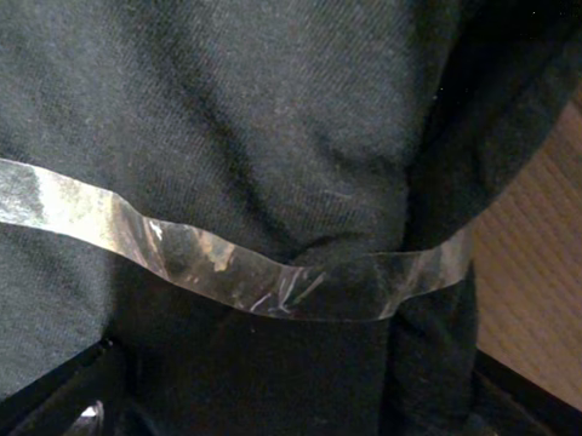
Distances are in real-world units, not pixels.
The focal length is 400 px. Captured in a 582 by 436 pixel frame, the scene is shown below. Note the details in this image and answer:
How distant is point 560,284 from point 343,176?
0.08 m

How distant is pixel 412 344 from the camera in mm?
73

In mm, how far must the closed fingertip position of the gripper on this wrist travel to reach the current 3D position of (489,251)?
66

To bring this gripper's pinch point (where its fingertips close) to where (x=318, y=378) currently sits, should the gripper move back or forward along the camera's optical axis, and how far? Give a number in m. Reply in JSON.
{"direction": "back", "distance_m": 0.020}

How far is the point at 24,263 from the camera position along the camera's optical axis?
89mm

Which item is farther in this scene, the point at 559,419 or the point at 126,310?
the point at 126,310

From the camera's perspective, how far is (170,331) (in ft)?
0.27

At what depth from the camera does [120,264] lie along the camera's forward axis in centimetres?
8.5

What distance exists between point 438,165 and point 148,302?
0.07m

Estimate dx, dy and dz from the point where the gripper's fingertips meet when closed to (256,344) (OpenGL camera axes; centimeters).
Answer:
(-0.1, 0.9, 1.8)

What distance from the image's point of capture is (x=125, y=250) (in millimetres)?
84

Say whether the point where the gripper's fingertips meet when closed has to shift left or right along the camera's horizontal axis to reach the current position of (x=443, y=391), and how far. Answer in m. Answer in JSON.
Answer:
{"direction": "right", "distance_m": 0.035}

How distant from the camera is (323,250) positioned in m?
0.07

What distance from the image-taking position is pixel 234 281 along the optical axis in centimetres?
7.7

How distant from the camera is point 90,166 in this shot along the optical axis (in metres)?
0.08

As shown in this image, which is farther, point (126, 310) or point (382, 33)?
point (126, 310)

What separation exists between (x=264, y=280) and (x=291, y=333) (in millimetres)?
11

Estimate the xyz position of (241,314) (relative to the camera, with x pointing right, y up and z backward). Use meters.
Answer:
(-0.010, -0.019, -0.078)

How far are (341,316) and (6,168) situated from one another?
0.259 feet

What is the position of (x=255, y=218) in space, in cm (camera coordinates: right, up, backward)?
(-0.7, 0.0, -7.4)

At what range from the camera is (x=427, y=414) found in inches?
3.03

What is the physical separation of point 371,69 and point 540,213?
0.07 metres

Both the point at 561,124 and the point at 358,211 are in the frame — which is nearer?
the point at 358,211

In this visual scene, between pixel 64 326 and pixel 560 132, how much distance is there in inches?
5.20

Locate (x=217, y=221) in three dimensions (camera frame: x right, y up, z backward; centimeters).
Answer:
(-1.4, -0.1, -7.5)
